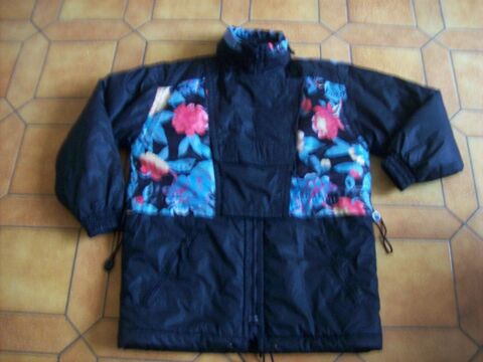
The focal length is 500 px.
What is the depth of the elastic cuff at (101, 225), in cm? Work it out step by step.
Opposite edges: (83, 227), (123, 220)
Physical size ≈ 10.3 cm
Size in the image = √((123 − 83)² + (227 − 220)²) = 41 px
Depth = focal length × physical size ÷ size in the image = 500 × 10.3 ÷ 41 = 125.6 cm
